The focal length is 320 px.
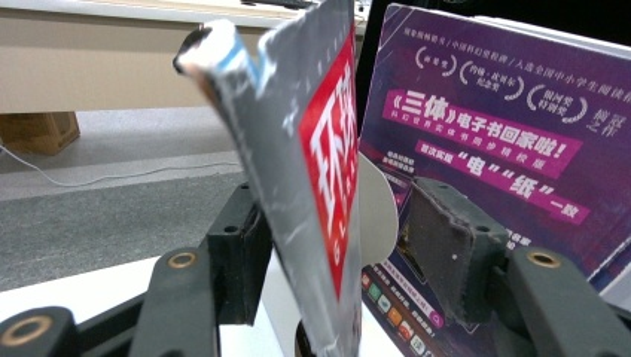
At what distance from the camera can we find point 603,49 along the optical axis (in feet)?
0.510

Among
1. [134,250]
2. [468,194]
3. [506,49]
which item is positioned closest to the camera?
[506,49]

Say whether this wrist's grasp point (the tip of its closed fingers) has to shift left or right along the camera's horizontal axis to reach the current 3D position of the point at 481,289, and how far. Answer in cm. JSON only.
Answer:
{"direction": "right", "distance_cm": 3.0}

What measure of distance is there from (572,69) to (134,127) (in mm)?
2069

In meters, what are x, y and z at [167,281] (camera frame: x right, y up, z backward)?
(-0.028, -0.020, -0.062)

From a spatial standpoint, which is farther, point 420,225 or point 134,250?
point 134,250

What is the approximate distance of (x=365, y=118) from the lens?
28.3cm

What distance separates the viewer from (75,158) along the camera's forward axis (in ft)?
5.002

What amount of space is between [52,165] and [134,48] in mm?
726

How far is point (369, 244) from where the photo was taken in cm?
26.1

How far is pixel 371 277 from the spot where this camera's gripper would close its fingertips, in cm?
22.1

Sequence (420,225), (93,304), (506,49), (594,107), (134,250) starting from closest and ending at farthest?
(420,225), (594,107), (506,49), (93,304), (134,250)

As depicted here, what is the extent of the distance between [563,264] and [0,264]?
1446 mm

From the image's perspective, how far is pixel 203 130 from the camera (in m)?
1.971

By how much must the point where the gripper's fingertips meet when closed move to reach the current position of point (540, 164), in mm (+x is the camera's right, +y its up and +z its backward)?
(121, 16, -72)

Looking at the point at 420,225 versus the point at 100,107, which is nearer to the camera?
the point at 420,225

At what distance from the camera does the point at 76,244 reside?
113.2cm

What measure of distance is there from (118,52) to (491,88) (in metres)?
1.332

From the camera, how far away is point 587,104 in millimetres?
164

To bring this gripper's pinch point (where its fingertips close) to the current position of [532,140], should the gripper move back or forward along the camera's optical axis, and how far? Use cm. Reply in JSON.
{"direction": "forward", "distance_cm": 7.4}

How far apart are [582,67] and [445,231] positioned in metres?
0.147

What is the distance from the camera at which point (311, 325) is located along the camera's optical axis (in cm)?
6.8

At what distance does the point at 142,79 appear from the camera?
1.251m

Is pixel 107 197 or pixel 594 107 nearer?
pixel 594 107

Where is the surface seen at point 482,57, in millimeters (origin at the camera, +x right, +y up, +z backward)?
(103, 75, -196)

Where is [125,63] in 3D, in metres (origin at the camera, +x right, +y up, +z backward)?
(-0.706, 0.431, -1.193)

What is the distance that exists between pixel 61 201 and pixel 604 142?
1.620 metres
